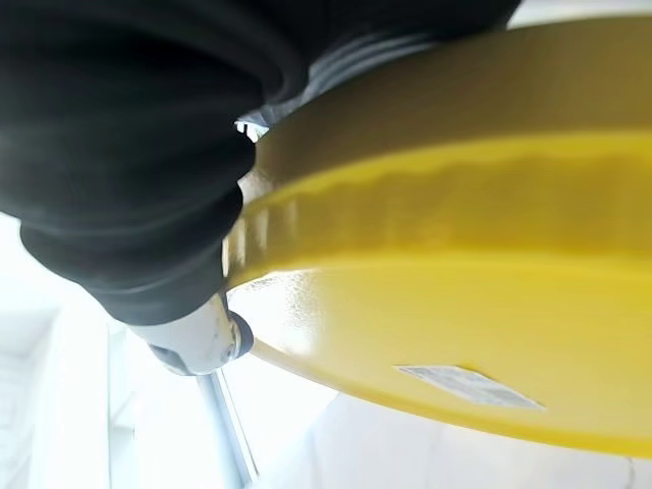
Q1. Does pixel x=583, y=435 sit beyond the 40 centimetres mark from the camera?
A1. no

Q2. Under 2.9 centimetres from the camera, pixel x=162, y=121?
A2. no

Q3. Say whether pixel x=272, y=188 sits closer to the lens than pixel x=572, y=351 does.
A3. yes

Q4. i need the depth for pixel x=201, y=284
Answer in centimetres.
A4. The depth is 7.7 centimetres.

